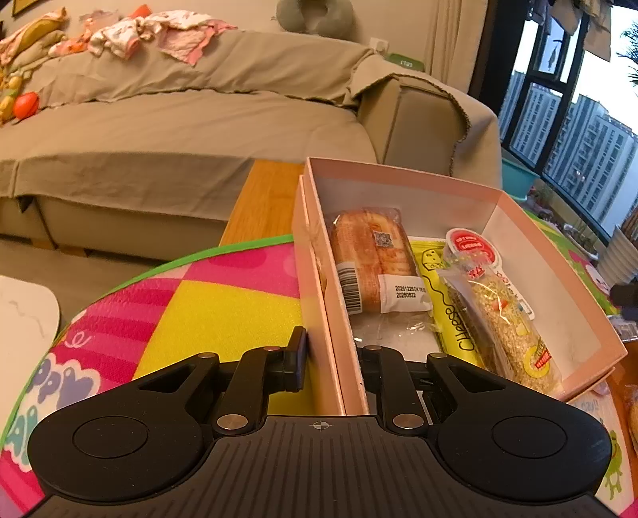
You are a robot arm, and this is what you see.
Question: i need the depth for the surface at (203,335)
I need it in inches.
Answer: Approximately 6.3 in.

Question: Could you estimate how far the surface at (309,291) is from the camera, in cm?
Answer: Maybe 15.2 cm.

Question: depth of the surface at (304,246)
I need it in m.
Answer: That's 0.180 m.

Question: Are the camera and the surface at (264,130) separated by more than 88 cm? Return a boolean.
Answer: False

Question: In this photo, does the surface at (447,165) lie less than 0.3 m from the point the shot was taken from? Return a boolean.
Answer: False

